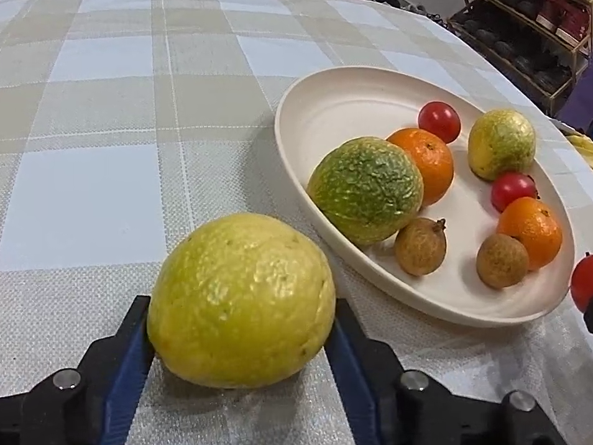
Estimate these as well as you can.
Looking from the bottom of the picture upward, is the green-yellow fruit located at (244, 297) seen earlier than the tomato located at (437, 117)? yes
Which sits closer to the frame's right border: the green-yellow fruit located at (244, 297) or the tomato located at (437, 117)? the tomato
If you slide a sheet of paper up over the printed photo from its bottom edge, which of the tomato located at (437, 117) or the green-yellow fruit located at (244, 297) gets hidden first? the green-yellow fruit
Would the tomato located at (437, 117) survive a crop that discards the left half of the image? yes
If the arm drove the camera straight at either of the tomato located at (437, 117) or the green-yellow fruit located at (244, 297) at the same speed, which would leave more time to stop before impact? the tomato
